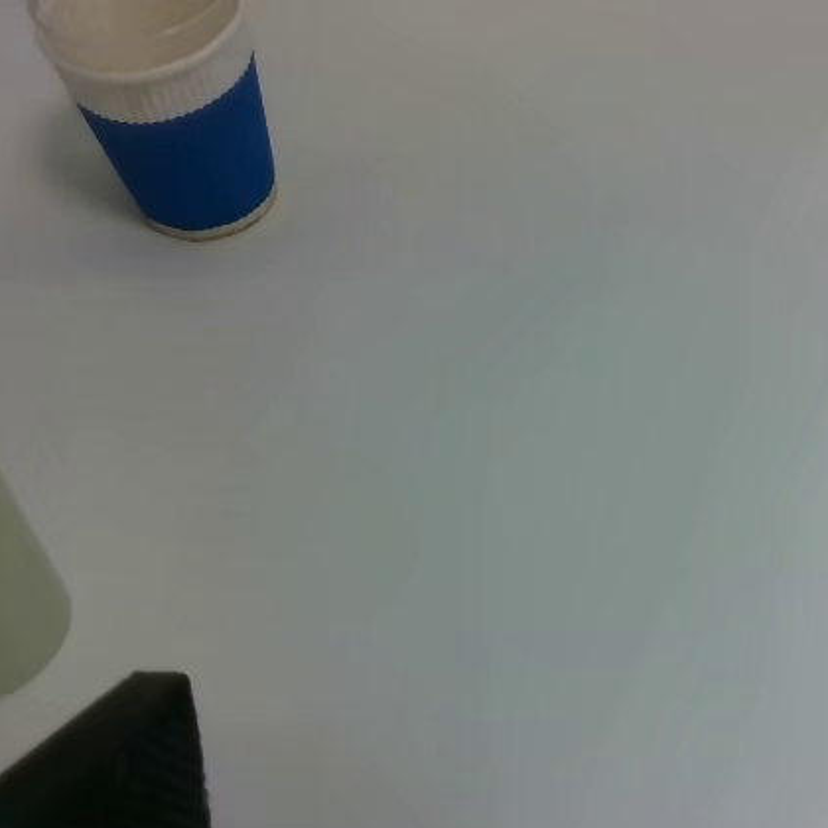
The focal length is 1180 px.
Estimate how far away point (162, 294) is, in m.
0.473
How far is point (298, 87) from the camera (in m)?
0.548
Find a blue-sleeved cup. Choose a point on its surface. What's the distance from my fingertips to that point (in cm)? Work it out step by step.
Where the fingertips would meet: at (624, 785), depth ≈ 12.0 cm
Blue-sleeved cup: at (158, 73), depth ≈ 41.1 cm
Forward = object depth - fingertip depth = 41.1 - 12.0 = 29.1 cm
Right of the fingertips ≈ -14.8 cm
Down from the fingertips ≈ -17.0 cm
Total distance = √(forward² + right² + down²) = √(29.1² + (-14.8)² + (-17.0)²) = 36.8 cm
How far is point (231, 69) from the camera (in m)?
0.432
